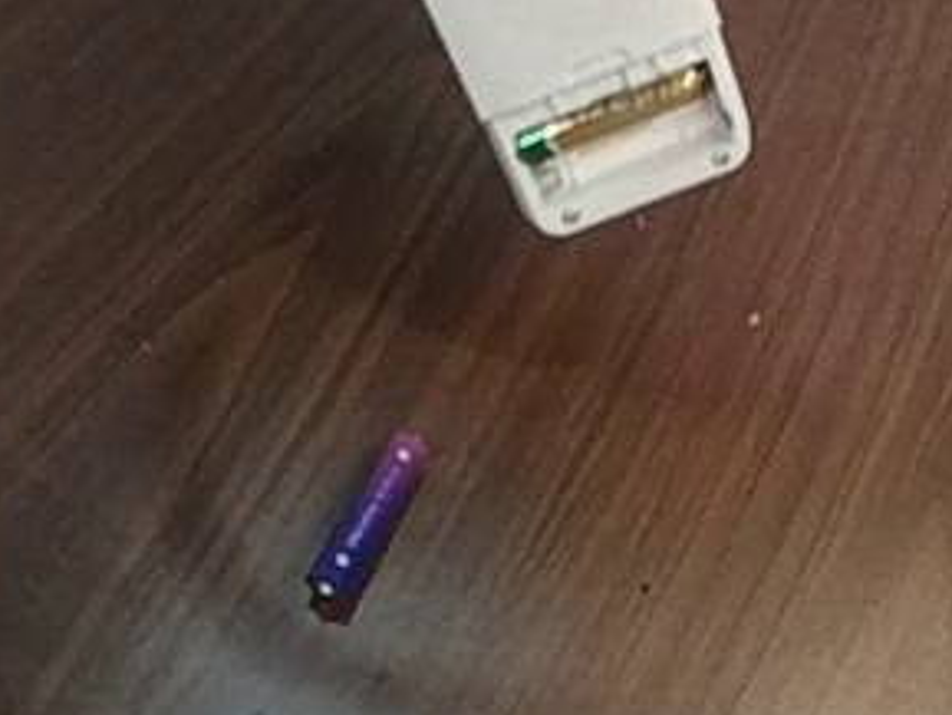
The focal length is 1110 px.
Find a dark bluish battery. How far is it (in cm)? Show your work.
Pixel: (347, 561)
Edges: (319, 614), (414, 437)
Span in pixels = √((414 - 319)² + (614 - 437)²) = 201 px
Real span ≈ 4.8 cm
Depth = focal length × real span / span in pixels = 1110 × 4.8 / 201 = 26.5 cm
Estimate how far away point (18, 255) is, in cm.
29.0
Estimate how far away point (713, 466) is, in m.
0.264
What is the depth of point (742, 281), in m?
0.294
